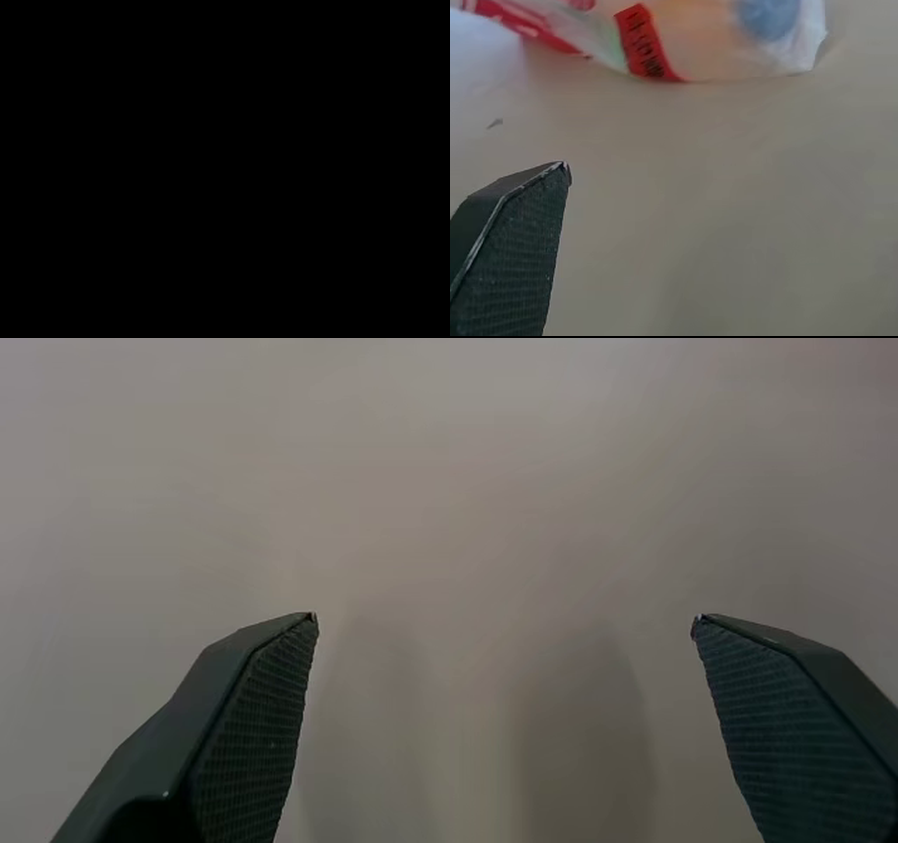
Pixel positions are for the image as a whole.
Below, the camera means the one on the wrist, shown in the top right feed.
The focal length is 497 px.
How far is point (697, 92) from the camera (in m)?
0.228
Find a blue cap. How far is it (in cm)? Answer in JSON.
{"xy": [770, 5], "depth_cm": 20.7}
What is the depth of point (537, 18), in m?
0.230
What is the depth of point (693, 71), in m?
0.229
